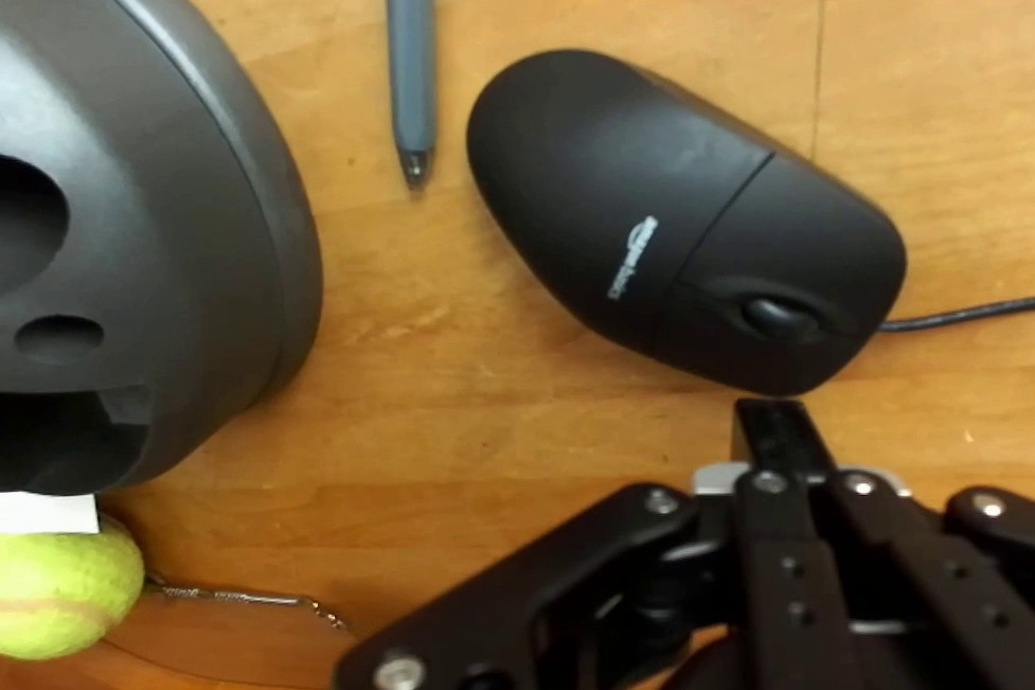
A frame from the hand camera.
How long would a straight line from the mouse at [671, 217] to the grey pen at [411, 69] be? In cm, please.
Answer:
7.3 cm.
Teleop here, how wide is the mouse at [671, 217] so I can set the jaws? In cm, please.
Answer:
5.7 cm.
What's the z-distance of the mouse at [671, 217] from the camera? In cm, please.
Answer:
16.2 cm.
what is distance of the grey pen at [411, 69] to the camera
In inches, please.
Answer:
7.1 in.
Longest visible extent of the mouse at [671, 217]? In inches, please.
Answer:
4.1 in.
